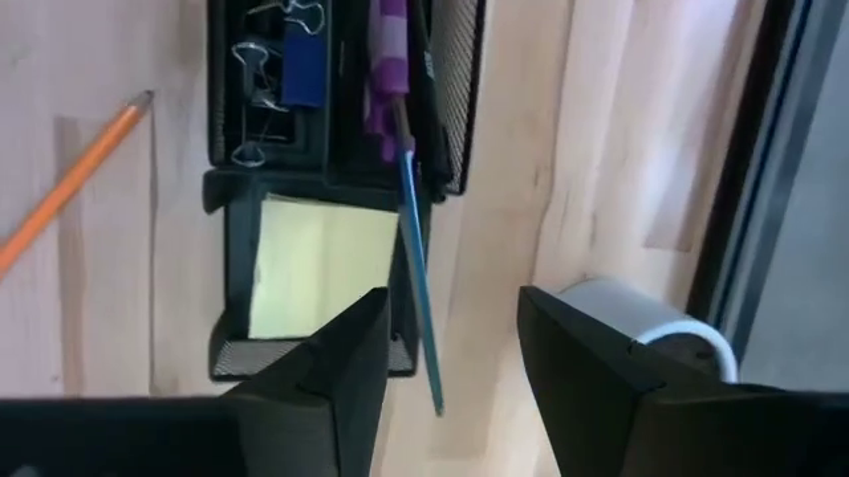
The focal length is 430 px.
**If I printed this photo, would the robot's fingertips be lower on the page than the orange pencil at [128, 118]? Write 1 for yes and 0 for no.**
1

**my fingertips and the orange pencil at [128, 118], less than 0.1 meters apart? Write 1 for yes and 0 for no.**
0

